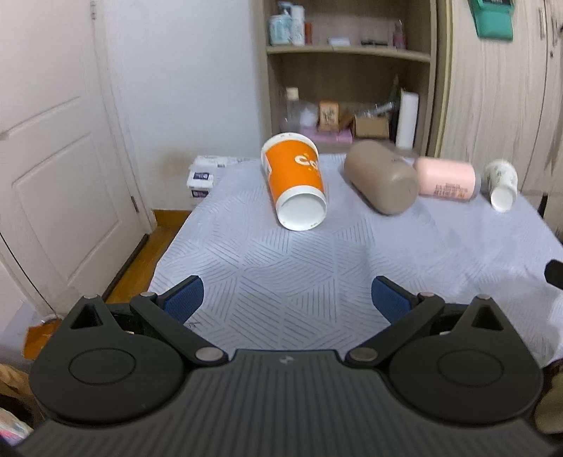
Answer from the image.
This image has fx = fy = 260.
(1) Splitting the picture with one vertical line so the orange cup and the pink bottle at column 442, row 178 land on different sides, which side gets the orange cup: left or right?
Solution: left
(2) Where should a robot be, left or right of the pink bottle at column 442, row 178, to pull it away from the side edge of the picture it's nearest?
Solution: left
